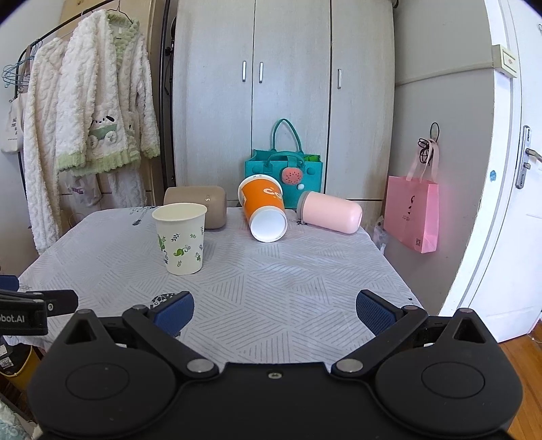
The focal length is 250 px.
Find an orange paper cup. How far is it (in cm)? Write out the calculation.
Position in the image: (264, 210)
Opposite edges: (245, 215), (283, 201)
Apparent span = sqrt((283 - 245)**2 + (215 - 201)**2) = 40 px
Actual span ~ 6.5 cm
Distance = focal length * actual span / apparent span = 250 * 6.5 / 40 = 40.6 cm
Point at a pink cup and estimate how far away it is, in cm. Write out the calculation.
Position in the image: (330, 211)
Opposite edges: (297, 204), (361, 220)
Apparent span = sqrt((361 - 297)**2 + (220 - 204)**2) = 66 px
Actual span ~ 11.6 cm
Distance = focal length * actual span / apparent span = 250 * 11.6 / 66 = 43.9 cm
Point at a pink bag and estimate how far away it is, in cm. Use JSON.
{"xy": [411, 216], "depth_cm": 87.7}
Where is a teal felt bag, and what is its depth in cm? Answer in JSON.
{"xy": [284, 176], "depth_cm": 89.2}
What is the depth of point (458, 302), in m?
0.739
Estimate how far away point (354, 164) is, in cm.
113.9
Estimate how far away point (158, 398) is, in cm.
4.2
